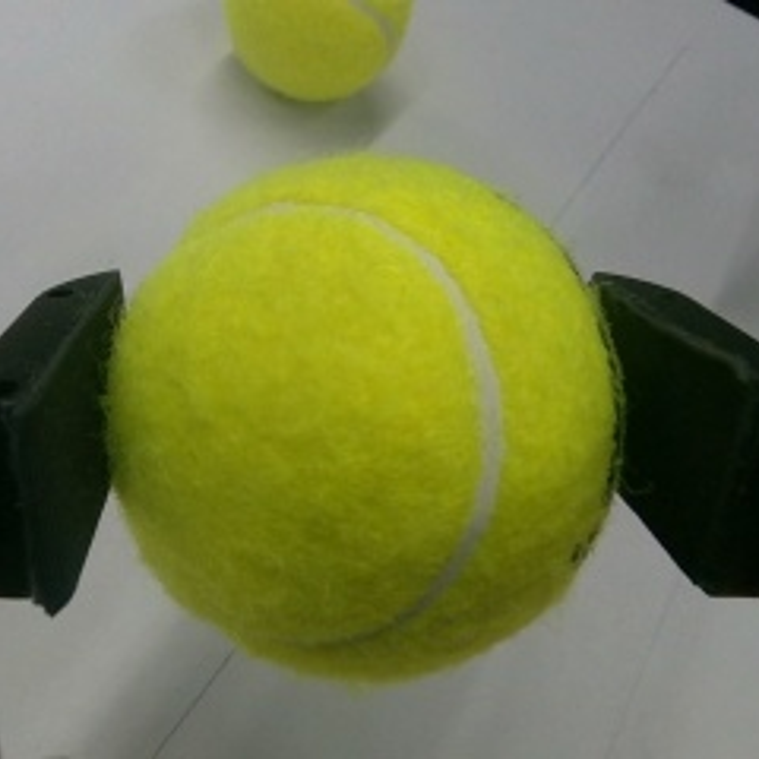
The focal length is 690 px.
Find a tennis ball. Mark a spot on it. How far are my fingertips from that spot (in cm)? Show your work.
Where the fingertips would meet: at (339, 349), depth ≈ 10.8 cm
Tennis ball: at (362, 400), depth ≈ 7.6 cm
Ahead = object depth - fingertip depth = 7.6 - 10.8 = -3.2 cm
Right of the fingertips ≈ 0.1 cm
Down from the fingertips ≈ 0.7 cm
Total distance = √(ahead² + right² + down²) = √((-3.2)² + 0.1² + 0.7²) = 3.3 cm
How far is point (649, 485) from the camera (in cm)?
9.4
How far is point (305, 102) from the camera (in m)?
0.269
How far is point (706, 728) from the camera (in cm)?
18.3
